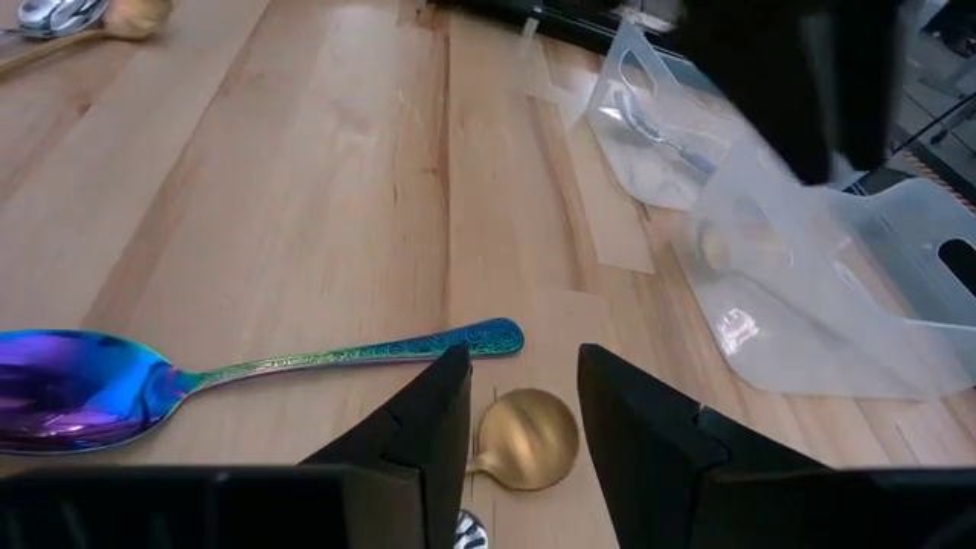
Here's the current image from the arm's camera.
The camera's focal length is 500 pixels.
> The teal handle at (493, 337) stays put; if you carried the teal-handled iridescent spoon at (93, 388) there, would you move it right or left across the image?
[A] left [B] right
[B]
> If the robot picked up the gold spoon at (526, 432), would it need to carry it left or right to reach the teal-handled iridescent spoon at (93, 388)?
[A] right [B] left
[B]
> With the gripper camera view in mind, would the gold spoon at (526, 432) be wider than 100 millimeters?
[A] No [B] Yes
[A]
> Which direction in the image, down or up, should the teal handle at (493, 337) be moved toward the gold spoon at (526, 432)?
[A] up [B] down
[B]
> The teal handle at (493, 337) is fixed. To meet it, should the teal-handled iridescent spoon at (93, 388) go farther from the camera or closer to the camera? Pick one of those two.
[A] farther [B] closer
[A]
